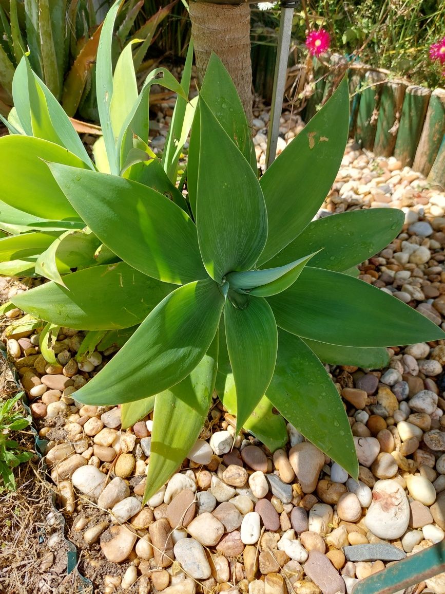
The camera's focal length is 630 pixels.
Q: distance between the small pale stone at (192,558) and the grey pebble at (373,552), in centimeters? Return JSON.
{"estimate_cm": 22.5}
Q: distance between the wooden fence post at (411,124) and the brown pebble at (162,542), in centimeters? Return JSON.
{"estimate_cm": 100.9}
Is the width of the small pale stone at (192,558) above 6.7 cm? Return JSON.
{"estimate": false}
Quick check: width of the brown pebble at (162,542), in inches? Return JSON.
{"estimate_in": 1.0}
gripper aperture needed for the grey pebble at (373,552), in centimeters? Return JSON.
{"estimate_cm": 1.9}
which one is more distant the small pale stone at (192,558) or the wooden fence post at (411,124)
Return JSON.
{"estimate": "wooden fence post"}
